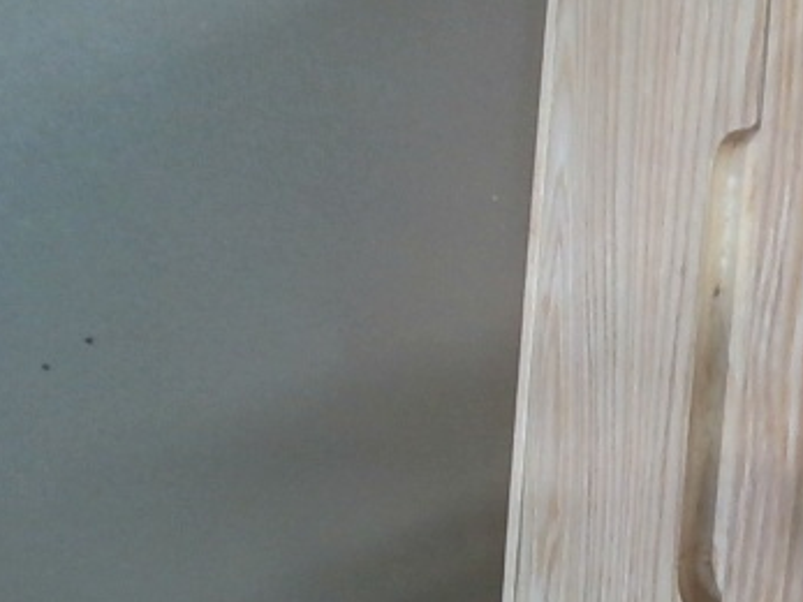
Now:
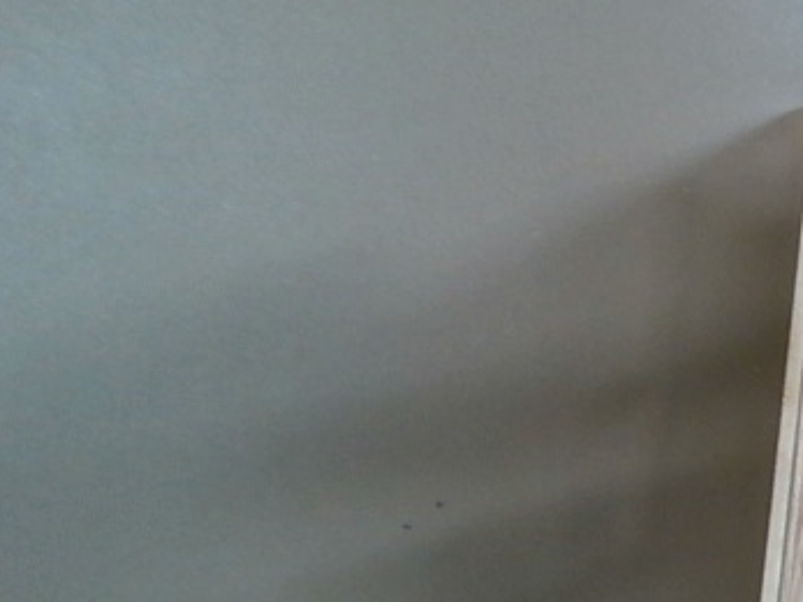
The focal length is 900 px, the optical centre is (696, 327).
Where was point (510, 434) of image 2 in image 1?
[177, 262]
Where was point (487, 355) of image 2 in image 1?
[139, 166]
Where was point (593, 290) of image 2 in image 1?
[278, 96]
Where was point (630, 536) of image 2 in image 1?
[343, 386]
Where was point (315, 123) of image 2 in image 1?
out of view
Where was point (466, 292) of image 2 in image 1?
[104, 89]
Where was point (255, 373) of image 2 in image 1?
out of view
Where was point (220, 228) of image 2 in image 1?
out of view
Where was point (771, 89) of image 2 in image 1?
out of view
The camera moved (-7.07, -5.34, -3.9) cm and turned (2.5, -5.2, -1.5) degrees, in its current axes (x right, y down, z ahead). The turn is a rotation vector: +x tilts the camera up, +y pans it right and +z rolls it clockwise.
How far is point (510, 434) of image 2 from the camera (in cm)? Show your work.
Same point in image 1: (177, 262)
Lens distortion: small
Corrected for the turn = (177, 262) rotated by (-2.5, 5.2, 1.5) degrees = (283, 292)
Parallax in x = 283 - 510 = -227 px
Pixels from centre = 283 - 696 = -413 px
Depth = (focal length * move right - pixels from centre * move ahead) / parallax = (900 * (-7.07) - (-413) * (-3.9)) / (-227) = (-6363 - 1610.7) / (-227) = -7973.7 / (-227) = 35.1 cm
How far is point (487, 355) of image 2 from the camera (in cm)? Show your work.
Same point in image 1: (139, 166)
Lens distortion: small
Corrected for the turn = (139, 166) rotated by (-2.5, 5.2, 1.5) degrees = (253, 200)
Parallax in x = 253 - 487 = -234 px
Pixels from centre = 253 - 696 = -443 px
Depth = (focal length * move right - pixels from centre * move ahead) / parallax = (900 * (-7.07) - (-443) * (-3.9)) / (-234) = (-6363 - 1727.7) / (-234) = -8090.7 / (-234) = 34.6 cm
